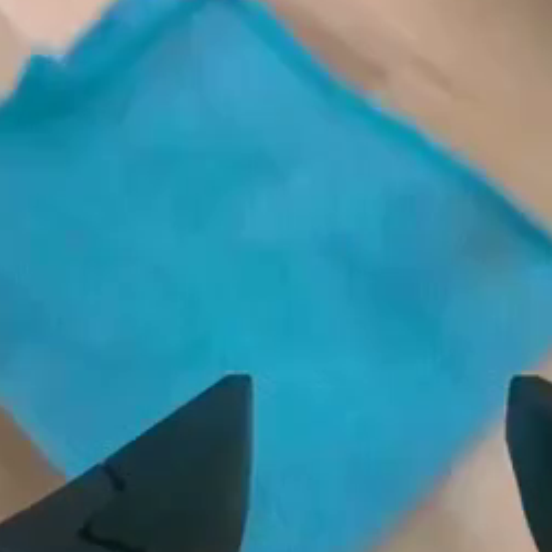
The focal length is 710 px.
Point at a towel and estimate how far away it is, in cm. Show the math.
Pixel: (207, 222)
Edges: (47, 454), (348, 89)
Span in pixels = √((348 - 47)² + (454 - 89)²) = 473 px
Physical span ≈ 12.9 cm
Depth = focal length × physical span / span in pixels = 710 × 12.9 / 473 = 19.4 cm
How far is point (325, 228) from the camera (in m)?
0.193
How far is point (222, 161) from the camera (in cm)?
20.3
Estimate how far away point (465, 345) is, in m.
0.179
